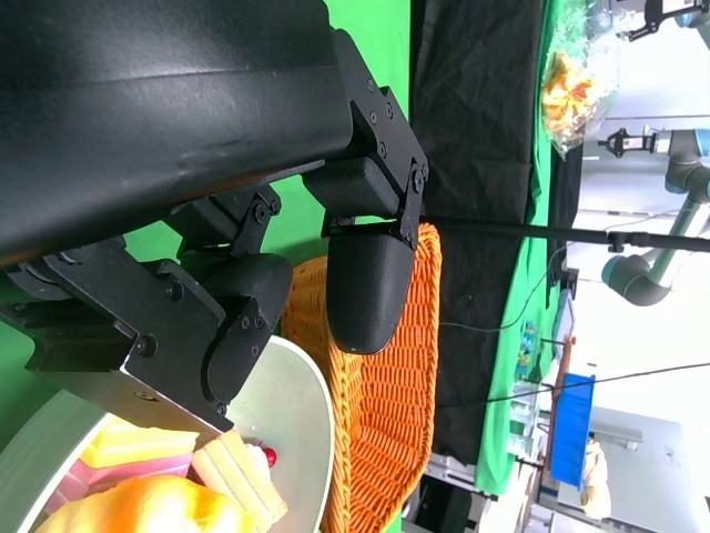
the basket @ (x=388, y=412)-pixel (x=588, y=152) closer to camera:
basket @ (x=388, y=412)
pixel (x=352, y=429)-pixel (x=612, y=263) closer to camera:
pixel (x=352, y=429)
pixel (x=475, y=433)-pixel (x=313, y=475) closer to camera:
pixel (x=313, y=475)
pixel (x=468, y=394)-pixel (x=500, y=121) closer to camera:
pixel (x=500, y=121)
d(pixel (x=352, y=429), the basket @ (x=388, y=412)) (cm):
4.6
